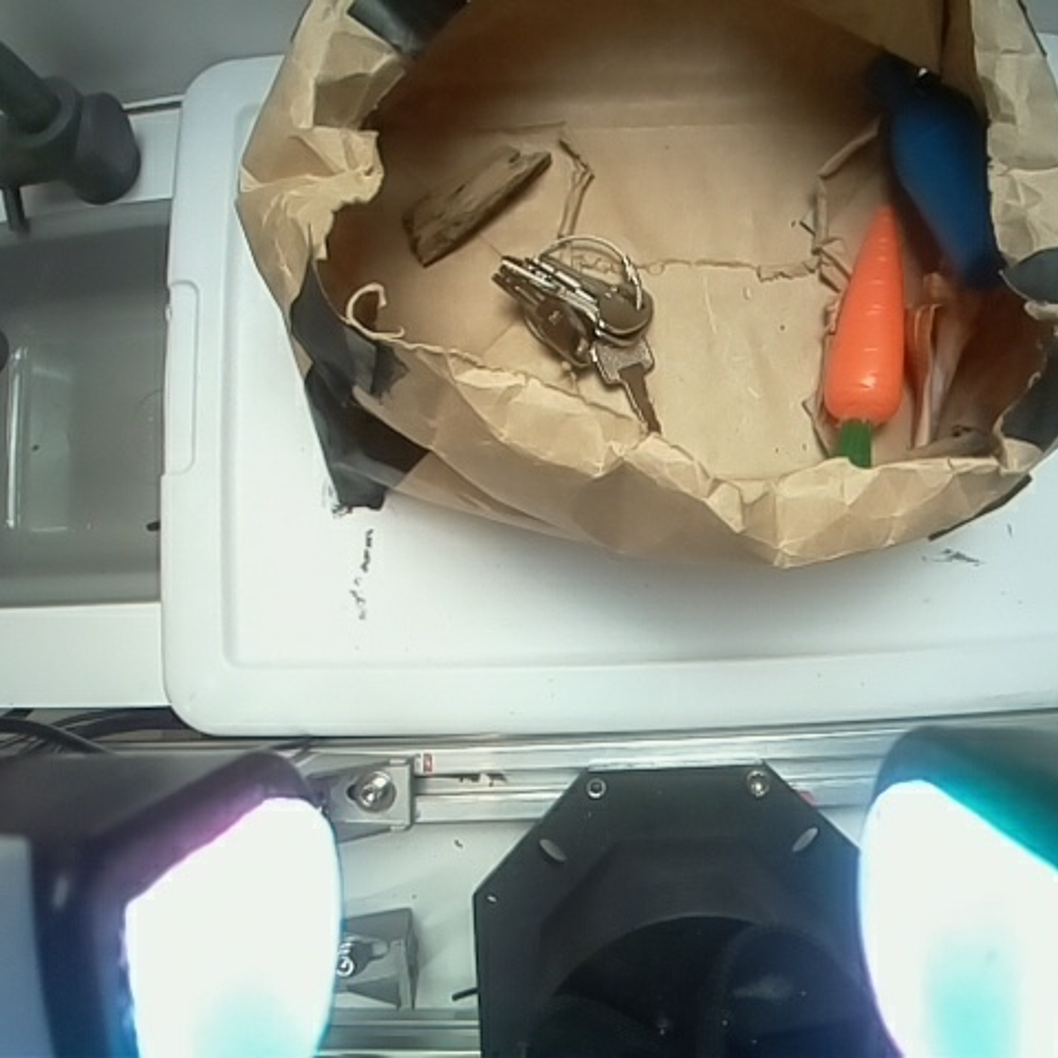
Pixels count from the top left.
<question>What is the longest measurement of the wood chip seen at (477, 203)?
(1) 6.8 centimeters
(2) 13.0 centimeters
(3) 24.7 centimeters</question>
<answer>1</answer>
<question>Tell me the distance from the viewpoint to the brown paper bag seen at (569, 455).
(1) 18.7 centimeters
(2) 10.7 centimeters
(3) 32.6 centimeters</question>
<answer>1</answer>
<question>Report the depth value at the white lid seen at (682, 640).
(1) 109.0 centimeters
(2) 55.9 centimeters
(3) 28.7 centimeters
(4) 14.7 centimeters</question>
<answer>3</answer>
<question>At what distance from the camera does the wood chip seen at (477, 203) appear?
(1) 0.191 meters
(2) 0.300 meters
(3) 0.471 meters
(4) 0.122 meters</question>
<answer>2</answer>
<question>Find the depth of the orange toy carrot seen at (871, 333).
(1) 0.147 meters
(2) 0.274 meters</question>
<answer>2</answer>
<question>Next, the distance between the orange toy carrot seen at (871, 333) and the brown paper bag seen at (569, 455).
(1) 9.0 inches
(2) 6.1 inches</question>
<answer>2</answer>
